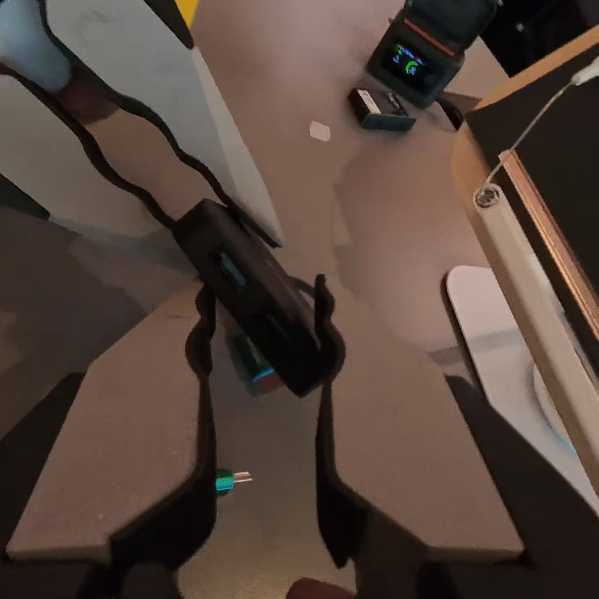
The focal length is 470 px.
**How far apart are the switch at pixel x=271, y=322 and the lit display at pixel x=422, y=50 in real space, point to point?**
Around 41.4 centimetres

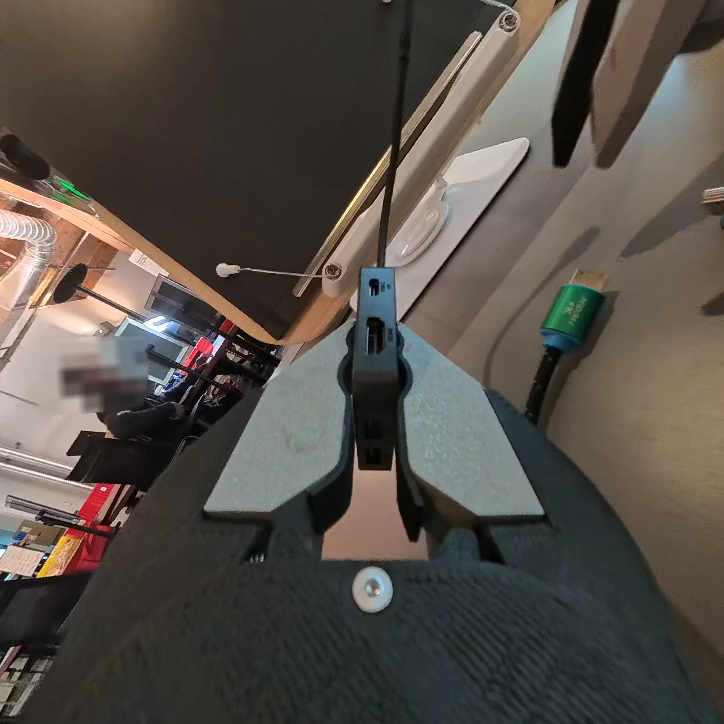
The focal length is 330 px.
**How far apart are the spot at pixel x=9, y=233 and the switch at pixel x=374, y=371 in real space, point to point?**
Around 481.3 centimetres

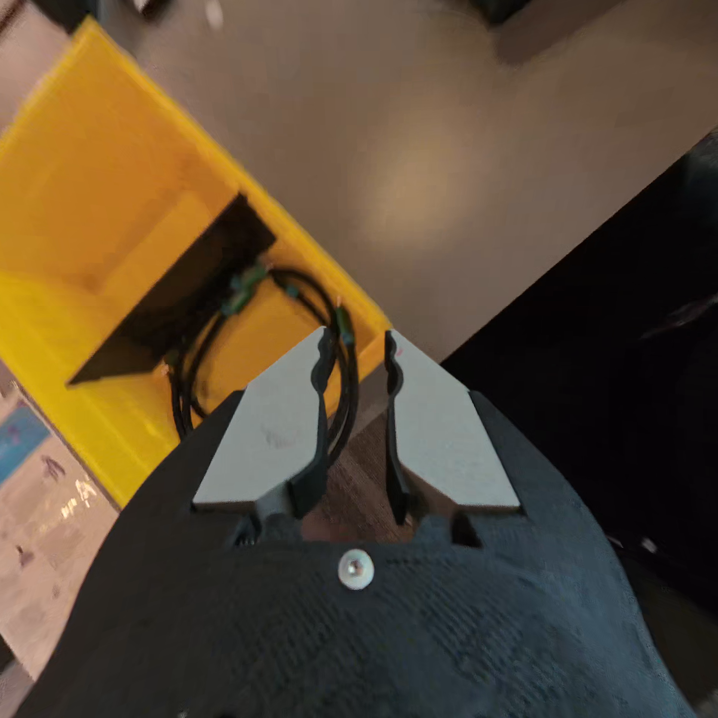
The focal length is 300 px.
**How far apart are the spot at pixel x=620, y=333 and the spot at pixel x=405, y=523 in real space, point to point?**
Around 91.9 centimetres

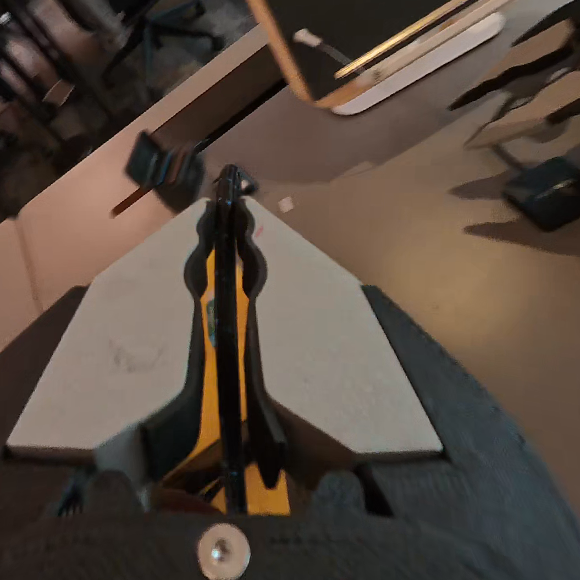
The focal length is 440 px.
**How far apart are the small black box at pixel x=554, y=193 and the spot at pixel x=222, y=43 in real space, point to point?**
Around 201.8 centimetres

